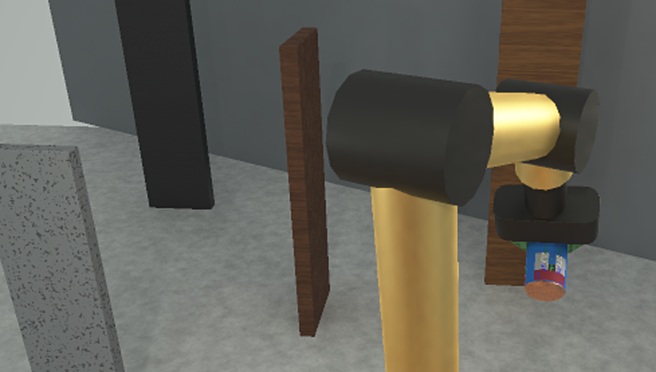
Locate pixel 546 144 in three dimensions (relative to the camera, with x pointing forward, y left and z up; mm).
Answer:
(608, -204, 39)

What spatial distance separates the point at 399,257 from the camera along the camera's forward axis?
19.41 inches

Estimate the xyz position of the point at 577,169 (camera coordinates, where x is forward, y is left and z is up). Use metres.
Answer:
(0.643, -0.247, 0.016)

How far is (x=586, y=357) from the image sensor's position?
251.5 centimetres

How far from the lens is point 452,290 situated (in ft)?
1.697

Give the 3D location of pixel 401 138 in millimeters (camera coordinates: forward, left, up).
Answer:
(436, -49, 31)

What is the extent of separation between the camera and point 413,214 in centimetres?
47.1

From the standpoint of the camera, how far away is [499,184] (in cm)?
284.5

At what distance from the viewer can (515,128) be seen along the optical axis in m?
0.542

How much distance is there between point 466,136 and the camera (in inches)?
17.43

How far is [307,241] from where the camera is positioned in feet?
8.453

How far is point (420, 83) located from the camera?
45.0cm
